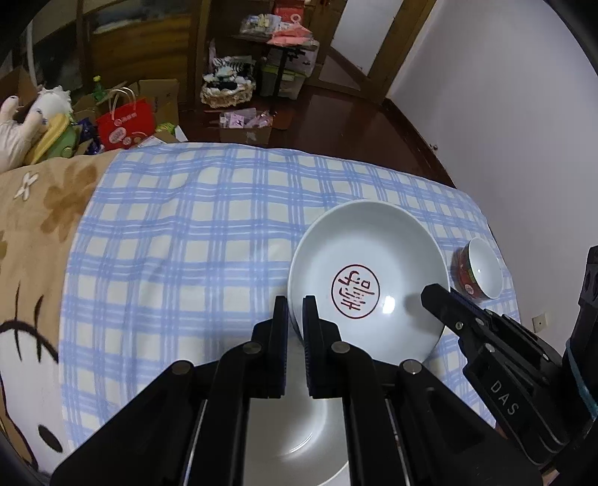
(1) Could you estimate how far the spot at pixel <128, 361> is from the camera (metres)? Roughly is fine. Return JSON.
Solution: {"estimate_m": 0.17}
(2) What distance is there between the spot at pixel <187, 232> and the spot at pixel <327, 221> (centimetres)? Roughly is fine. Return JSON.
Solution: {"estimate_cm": 19}
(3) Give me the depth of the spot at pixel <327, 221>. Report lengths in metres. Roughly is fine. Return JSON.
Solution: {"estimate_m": 0.14}
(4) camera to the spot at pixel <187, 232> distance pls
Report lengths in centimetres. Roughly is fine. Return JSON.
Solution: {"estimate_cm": 26}
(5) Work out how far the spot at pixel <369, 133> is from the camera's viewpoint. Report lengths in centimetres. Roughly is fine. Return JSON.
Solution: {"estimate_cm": 140}
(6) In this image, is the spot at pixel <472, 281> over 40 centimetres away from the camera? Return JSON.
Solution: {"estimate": false}
